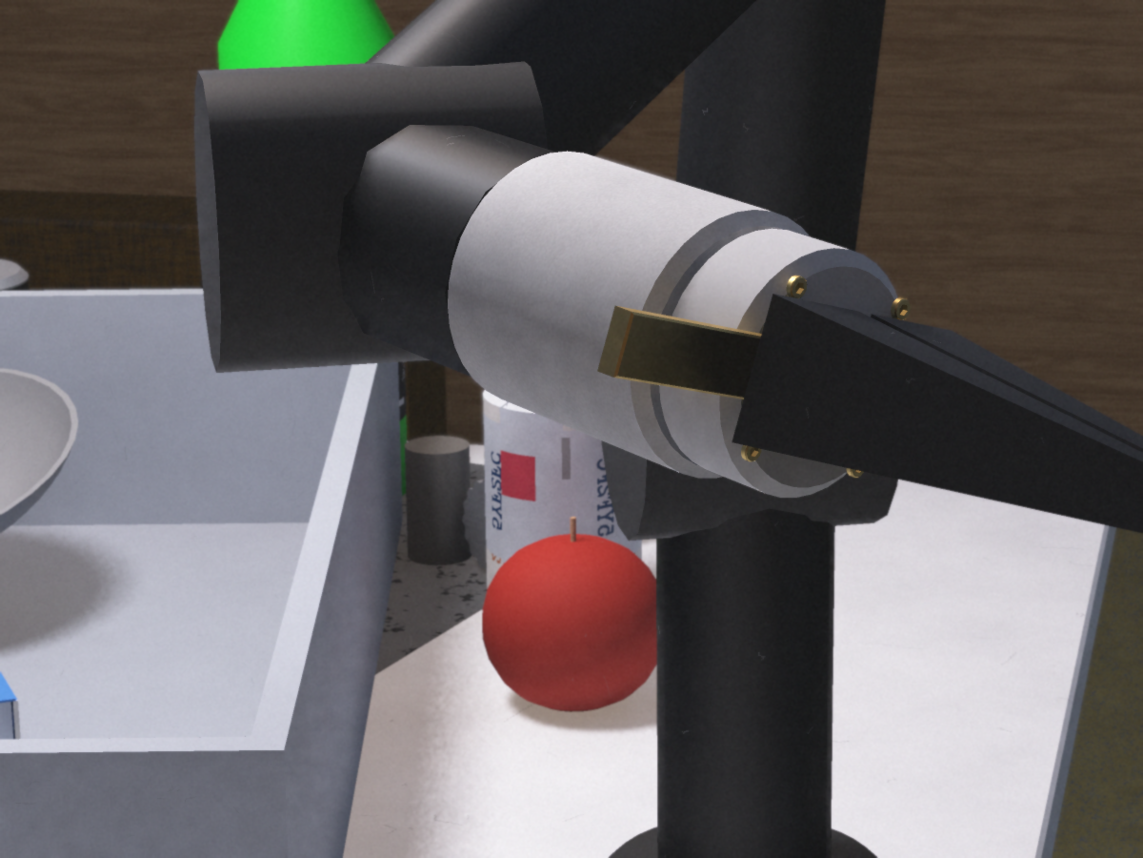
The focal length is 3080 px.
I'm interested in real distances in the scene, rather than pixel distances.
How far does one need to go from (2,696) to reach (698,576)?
351 millimetres

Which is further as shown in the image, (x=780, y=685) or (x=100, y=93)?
(x=100, y=93)

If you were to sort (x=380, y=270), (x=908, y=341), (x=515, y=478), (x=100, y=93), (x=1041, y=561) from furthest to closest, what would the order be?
(x=100, y=93) > (x=1041, y=561) > (x=515, y=478) > (x=380, y=270) > (x=908, y=341)

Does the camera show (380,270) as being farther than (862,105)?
No

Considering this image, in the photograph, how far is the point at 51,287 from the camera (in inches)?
116.84

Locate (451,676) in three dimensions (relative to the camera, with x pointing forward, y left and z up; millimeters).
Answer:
(1327, 52, -107)

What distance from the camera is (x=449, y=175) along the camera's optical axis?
73.1 cm

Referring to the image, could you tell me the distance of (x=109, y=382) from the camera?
4.945 feet

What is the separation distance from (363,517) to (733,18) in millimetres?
467

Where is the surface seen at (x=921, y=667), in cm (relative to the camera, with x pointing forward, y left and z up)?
(133.0, -15.1, -10.3)

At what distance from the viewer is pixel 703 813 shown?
1.016 m

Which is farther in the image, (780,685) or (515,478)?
(515,478)

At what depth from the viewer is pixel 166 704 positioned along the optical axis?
4.234 feet

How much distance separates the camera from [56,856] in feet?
3.079

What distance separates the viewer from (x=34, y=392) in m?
1.422

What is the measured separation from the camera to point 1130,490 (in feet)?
1.943

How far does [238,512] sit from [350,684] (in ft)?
1.137

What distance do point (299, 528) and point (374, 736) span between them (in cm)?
27.3

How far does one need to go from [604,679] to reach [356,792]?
0.384ft

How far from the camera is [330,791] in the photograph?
109.2 cm

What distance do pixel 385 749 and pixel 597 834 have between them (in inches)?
4.81

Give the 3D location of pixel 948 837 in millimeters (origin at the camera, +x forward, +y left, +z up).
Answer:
(1157, -142, -153)

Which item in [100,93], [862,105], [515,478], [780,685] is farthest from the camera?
[100,93]
